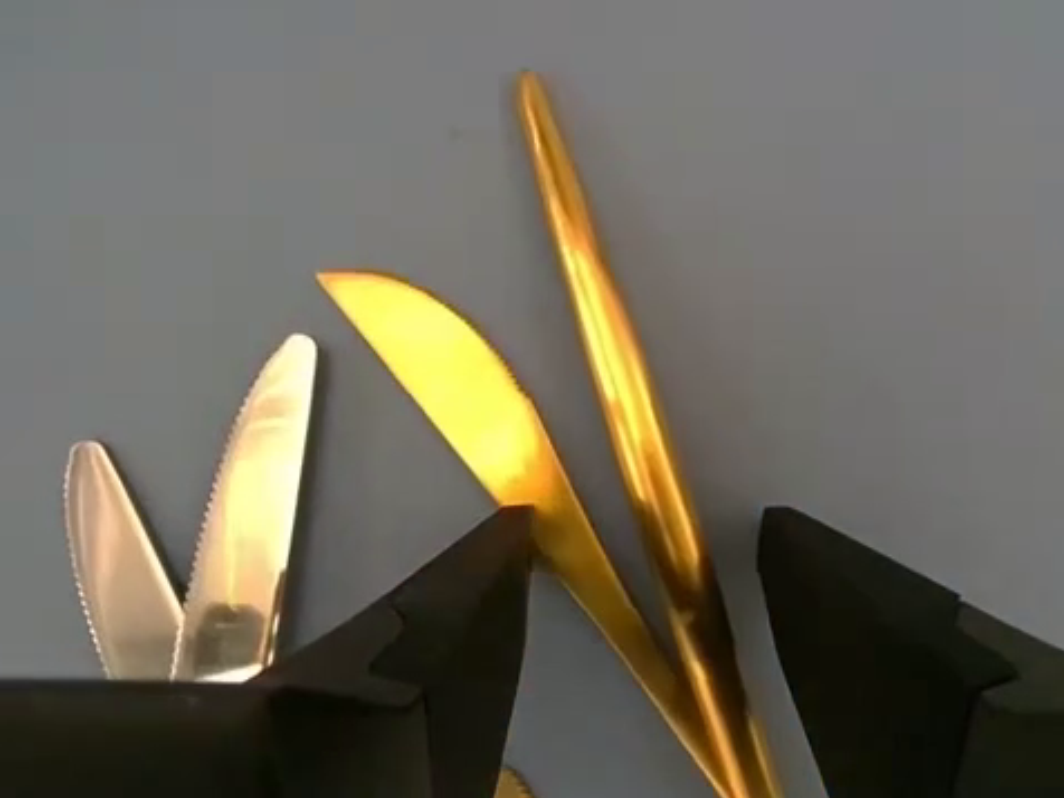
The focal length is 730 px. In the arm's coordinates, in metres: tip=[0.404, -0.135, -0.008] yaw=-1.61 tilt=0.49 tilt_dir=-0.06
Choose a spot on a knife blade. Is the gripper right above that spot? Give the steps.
Knife blade: pixel (441, 387)
Where the gripper would land: (643, 536)
Error right in the image ≈ -0.031 m
Error up in the image ≈ 0.023 m
Image right, in the arm's axes = (cos(yaw), sin(yaw)) = (cos(-1.61), sin(-1.61)) = (-0.039, -0.999)
Image up, in the arm's axes = (-sin(yaw), cos(yaw)) = (0.999, -0.039)
Move = error right * image right + error up * image up = -0.031 * (-0.039, -0.999) + 0.023 * (0.999, -0.039) = (0.024, 0.030) m
New position = tip + move = (0.404, -0.135) + (0.024, 0.030) = (0.428, -0.105) m
Length of the move = sqrt(0.024^2 + 0.030^2) = 0.038 m
Lined up (within 0.02 m)? 0.038 >= 0.02, so no
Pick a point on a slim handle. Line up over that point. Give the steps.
Slim handle: pixel (615, 381)
Where the gripper would land: (643, 536)
Error right in the image ≈ -0.005 m
Error up in the image ≈ 0.023 m
Image right, in the arm's axes = (cos(yaw), sin(yaw)) = (cos(-1.61), sin(-1.61)) = (-0.039, -0.999)
Image up, in the arm's axes = (-sin(yaw), cos(yaw)) = (0.999, -0.039)
Move = error right * image right + error up * image up = -0.005 * (-0.039, -0.999) + 0.023 * (0.999, -0.039) = (0.023, 0.004) m
New position = tip + move = (0.404, -0.135) + (0.023, 0.004) = (0.427, -0.131) m
Length of the move = sqrt(0.023^2 + 0.004^2) = 0.023 m
Lined up before moving (within 0.02 m)? 0.023 >= 0.02, so no
